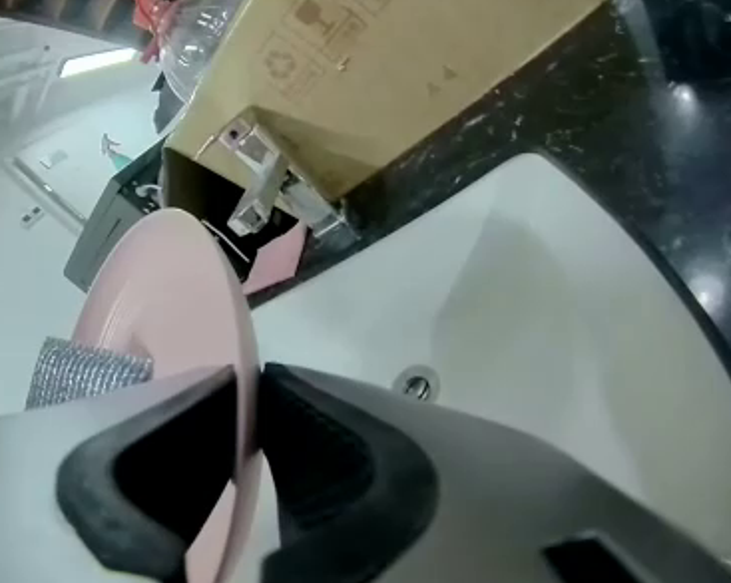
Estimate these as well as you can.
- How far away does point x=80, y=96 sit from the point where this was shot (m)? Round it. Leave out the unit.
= 1.72
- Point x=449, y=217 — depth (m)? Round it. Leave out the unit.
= 0.27
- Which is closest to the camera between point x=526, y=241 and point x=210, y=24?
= point x=526, y=241
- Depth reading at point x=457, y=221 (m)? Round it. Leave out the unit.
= 0.26
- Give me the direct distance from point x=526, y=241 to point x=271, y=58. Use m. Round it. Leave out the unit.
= 0.28
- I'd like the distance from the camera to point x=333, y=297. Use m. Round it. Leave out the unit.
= 0.30
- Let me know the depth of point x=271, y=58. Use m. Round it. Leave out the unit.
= 0.23
